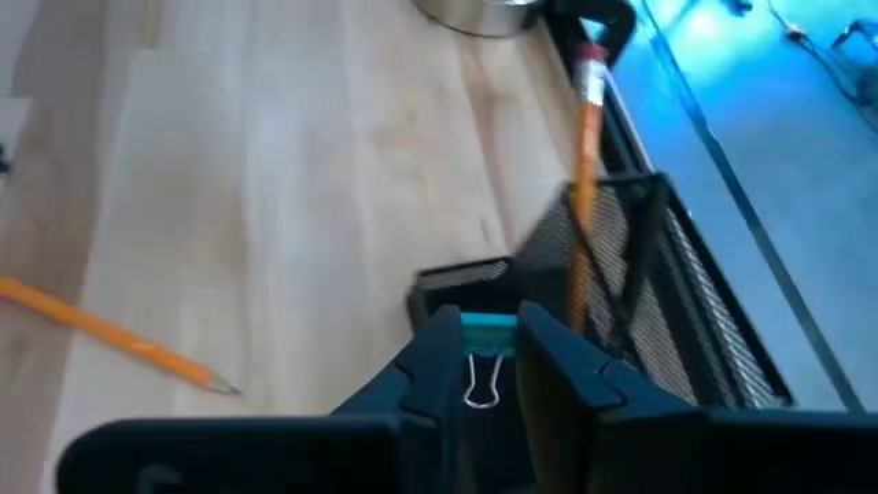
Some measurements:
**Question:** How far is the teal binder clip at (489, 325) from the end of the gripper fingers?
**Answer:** 0.9 centimetres

